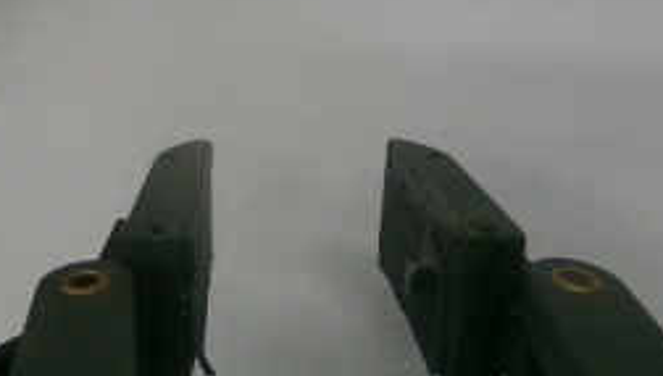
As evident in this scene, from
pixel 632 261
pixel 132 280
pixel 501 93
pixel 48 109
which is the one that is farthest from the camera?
pixel 48 109

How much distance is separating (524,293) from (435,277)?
12mm

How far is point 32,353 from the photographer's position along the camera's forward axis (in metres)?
0.054

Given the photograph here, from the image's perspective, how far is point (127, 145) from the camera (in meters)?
0.168

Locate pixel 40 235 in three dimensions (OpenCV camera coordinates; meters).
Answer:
(-0.085, 0.014, 0.157)

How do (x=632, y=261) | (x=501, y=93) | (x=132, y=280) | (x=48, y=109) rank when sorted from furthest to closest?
(x=48, y=109) → (x=501, y=93) → (x=632, y=261) → (x=132, y=280)

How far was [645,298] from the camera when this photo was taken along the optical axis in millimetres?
127

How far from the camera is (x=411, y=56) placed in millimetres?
166

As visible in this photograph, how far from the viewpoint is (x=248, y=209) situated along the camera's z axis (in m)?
0.151

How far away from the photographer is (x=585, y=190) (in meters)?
0.139

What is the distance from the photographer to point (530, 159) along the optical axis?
14.5 centimetres

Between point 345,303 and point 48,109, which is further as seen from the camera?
point 48,109

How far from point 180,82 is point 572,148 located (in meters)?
0.112

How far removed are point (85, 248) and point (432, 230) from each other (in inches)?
4.27

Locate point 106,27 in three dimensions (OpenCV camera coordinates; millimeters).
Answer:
(-82, -59, 197)

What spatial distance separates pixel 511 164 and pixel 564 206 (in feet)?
0.049

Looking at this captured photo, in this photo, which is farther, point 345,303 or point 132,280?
point 345,303

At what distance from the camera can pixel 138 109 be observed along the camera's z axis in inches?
6.87

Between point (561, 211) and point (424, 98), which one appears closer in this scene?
point (561, 211)

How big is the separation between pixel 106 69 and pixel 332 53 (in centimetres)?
7.9

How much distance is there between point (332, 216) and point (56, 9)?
14.6 centimetres

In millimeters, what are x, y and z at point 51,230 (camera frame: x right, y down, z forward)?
(-81, 13, 158)

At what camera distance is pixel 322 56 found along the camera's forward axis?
0.171 m
